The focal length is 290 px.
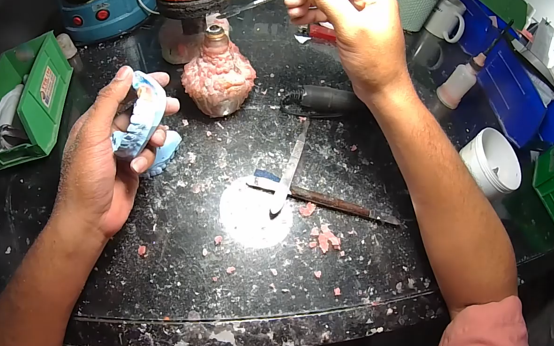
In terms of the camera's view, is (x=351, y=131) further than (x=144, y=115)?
Yes

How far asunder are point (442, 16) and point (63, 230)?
0.70 meters

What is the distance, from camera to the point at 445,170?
213 mm

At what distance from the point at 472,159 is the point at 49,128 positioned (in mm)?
548

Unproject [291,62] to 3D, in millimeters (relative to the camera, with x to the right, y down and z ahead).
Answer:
(24, -158, 391)

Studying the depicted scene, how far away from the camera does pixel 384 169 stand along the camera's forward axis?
0.34 metres

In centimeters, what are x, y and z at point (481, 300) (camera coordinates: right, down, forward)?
(20.4, 11.2, 20.8)

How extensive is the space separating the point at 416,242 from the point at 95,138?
0.33m

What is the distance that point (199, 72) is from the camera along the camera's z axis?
0.28 meters

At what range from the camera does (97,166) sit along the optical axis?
0.18 m

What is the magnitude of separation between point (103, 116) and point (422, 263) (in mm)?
349

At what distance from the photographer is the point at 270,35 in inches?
16.28

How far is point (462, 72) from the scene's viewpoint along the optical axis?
0.35 metres

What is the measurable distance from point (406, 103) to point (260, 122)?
0.17 meters

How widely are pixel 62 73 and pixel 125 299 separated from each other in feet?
1.07

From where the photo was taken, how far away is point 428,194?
232mm

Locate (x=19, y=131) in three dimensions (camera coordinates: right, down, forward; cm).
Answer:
(-29.9, -6.3, 23.8)

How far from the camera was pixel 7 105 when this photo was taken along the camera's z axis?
0.24m

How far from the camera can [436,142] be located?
0.21 metres
